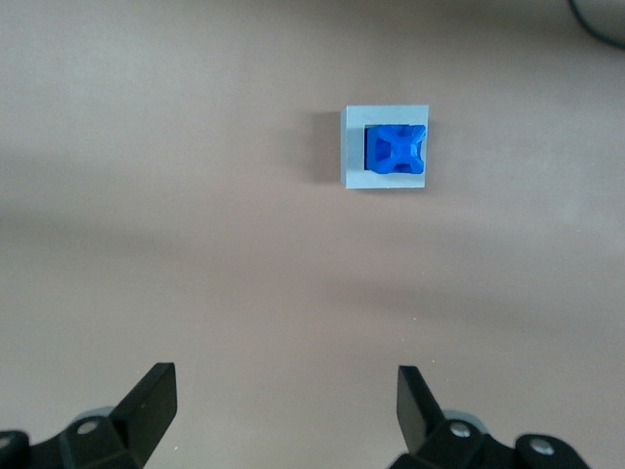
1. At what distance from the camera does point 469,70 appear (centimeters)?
Looks like 47.9 cm.
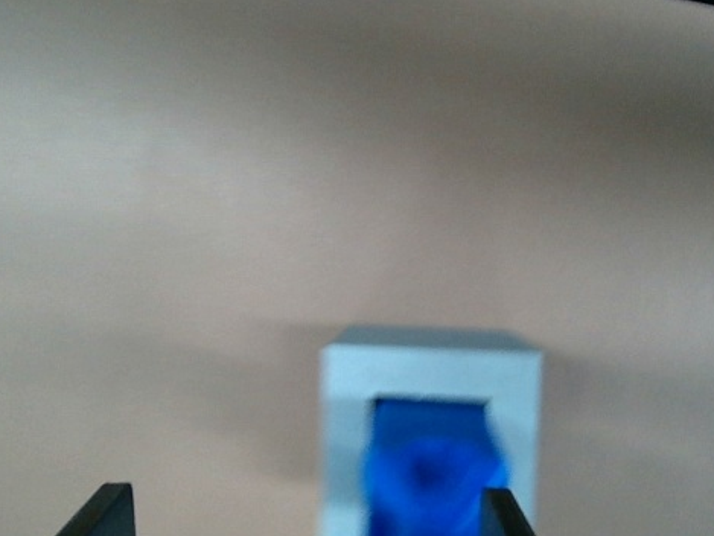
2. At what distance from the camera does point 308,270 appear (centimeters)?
Looks like 33.2 cm.
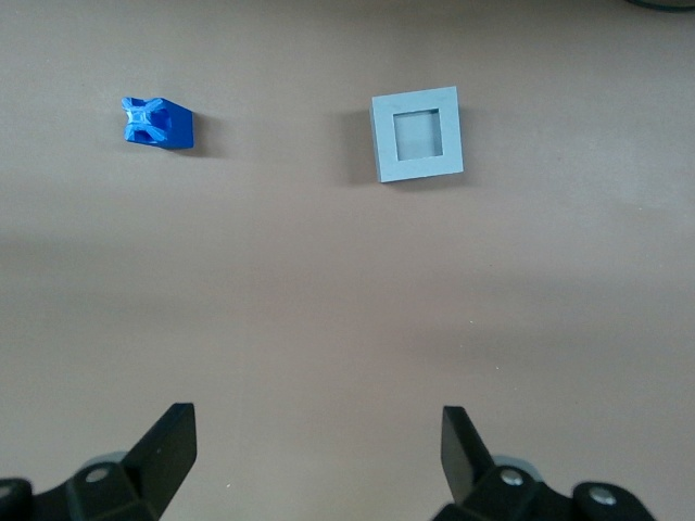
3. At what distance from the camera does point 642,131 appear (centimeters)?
Looks like 52.8 cm.
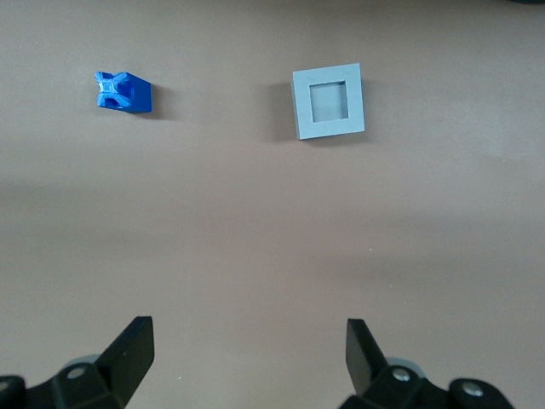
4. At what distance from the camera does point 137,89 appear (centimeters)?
Looks like 46.9 cm.
